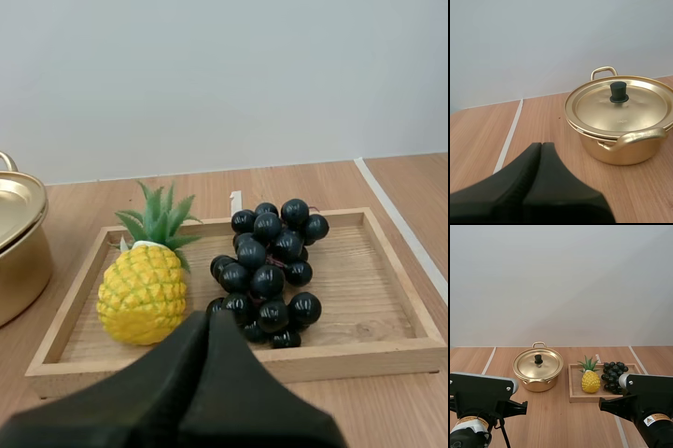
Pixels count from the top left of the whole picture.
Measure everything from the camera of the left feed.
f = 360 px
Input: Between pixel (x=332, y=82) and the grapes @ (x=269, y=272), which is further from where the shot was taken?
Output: pixel (x=332, y=82)
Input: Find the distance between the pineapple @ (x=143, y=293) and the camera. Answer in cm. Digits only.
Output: 22.5
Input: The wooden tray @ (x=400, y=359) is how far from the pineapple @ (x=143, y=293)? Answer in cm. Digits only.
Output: 16.3
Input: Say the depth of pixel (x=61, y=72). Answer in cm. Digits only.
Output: 42.2
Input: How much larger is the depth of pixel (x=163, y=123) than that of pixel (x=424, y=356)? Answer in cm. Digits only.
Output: 24.3
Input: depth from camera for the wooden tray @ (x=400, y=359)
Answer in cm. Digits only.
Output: 21.2
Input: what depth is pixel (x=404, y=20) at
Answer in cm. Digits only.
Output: 38.1
